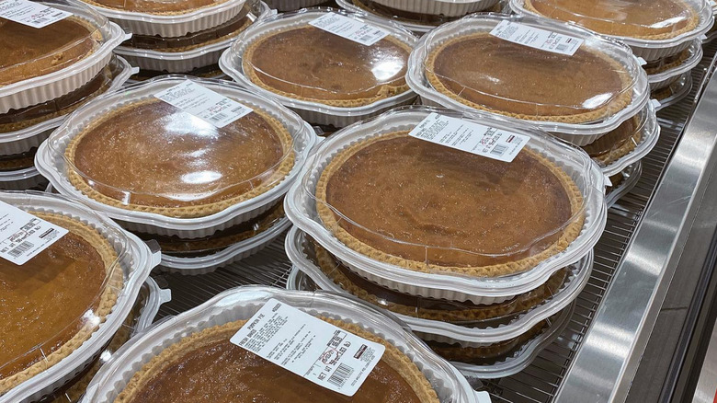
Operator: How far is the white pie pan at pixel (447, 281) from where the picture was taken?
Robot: 39.6 inches
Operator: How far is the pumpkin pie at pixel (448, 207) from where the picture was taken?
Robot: 43.8 inches
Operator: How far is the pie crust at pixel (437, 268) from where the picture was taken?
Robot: 40.3 inches
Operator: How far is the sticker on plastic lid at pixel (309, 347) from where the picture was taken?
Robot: 37.1 inches
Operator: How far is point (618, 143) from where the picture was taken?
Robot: 51.1 inches
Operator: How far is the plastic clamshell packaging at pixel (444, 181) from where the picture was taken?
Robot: 45.4 inches
